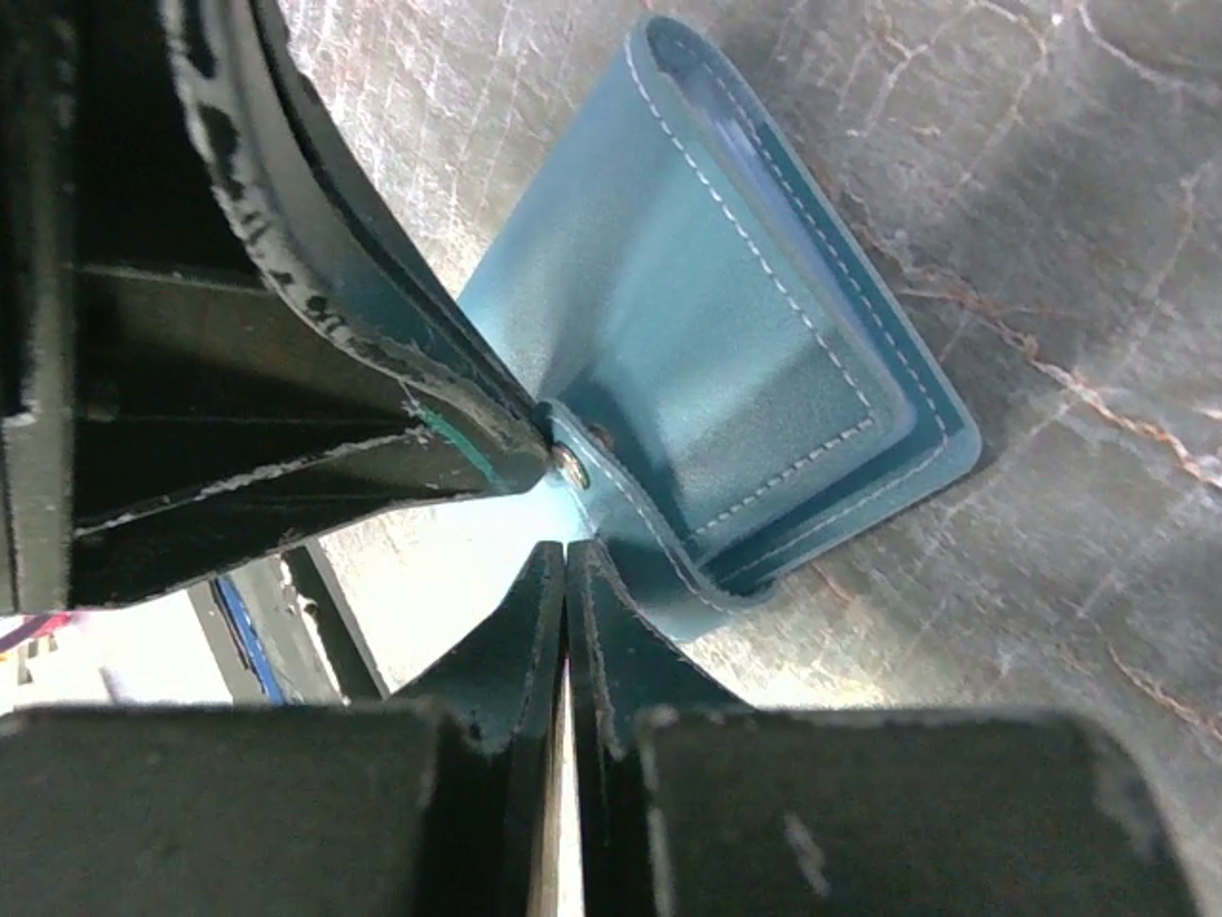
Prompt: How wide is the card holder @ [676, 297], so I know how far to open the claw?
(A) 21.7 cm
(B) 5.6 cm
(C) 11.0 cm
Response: (B)

